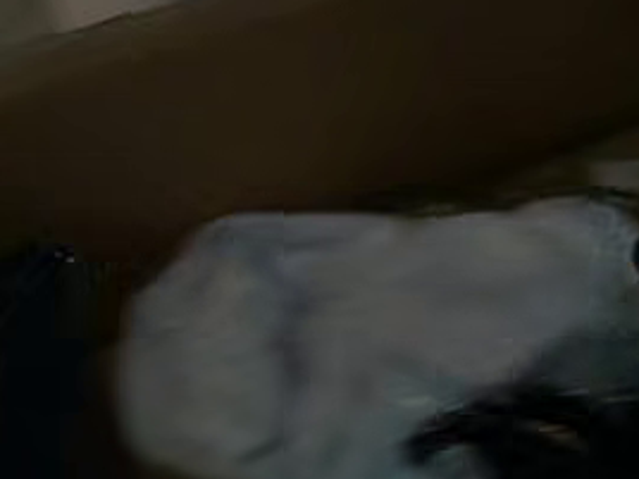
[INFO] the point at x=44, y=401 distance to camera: 9.4 centimeters.
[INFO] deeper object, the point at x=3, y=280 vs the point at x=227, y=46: The point at x=227, y=46.
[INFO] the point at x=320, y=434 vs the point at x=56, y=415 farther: The point at x=320, y=434.
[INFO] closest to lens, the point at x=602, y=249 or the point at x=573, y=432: The point at x=573, y=432.
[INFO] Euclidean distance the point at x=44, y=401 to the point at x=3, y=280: 1.2 centimeters.
